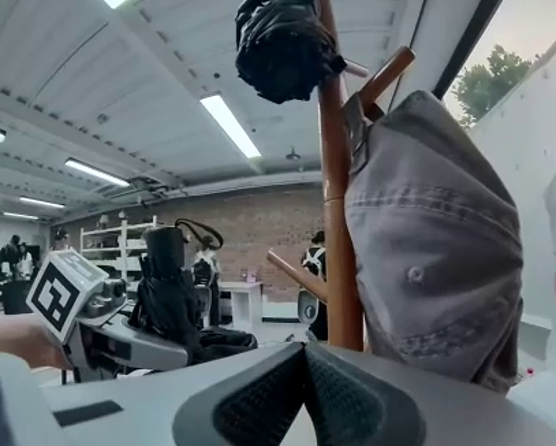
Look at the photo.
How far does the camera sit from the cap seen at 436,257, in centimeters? Somewhere near 7.1 cm.
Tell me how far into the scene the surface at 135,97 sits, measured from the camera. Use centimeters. Estimated at 189.7 cm.
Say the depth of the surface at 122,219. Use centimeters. The surface at 122,219 sits about 407.9 cm away.
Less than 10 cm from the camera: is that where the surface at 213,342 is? No.
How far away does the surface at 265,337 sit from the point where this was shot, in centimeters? Roughly 280.6 cm.
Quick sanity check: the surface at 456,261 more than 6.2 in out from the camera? No.
